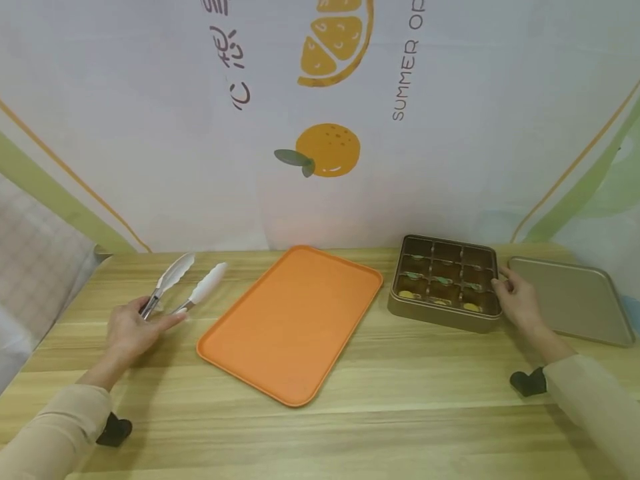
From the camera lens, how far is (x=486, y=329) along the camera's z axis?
20.34 inches

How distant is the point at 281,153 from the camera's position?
0.469 metres

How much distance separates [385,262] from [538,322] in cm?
29.9

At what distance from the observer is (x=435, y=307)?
50.3 centimetres

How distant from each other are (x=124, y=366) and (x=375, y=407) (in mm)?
334

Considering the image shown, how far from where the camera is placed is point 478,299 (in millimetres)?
545

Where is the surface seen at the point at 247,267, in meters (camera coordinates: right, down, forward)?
(-0.143, 0.061, 0.639)

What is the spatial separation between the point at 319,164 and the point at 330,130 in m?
0.064

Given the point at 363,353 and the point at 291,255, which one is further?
the point at 291,255

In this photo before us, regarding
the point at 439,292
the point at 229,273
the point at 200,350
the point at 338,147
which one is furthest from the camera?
the point at 229,273

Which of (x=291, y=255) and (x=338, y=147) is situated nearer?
(x=338, y=147)

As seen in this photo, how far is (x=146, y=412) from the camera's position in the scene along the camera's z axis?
45.4cm

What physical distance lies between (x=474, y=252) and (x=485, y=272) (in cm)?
5.6

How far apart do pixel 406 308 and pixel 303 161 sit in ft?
1.078

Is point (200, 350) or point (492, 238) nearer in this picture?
point (200, 350)

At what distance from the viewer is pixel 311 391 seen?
1.500ft

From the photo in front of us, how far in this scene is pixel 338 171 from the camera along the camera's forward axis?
0.496 meters

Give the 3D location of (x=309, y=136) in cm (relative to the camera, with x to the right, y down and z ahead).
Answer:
(-1.5, -16.2, 44.5)

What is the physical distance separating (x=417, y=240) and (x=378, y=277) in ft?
0.379

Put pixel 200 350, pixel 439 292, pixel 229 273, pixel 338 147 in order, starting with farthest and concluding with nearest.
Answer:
pixel 229 273
pixel 439 292
pixel 200 350
pixel 338 147

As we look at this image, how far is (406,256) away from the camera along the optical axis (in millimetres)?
594

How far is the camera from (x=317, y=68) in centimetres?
37.4

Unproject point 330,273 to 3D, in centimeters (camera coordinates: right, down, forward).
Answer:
(2.0, 7.3, 62.1)
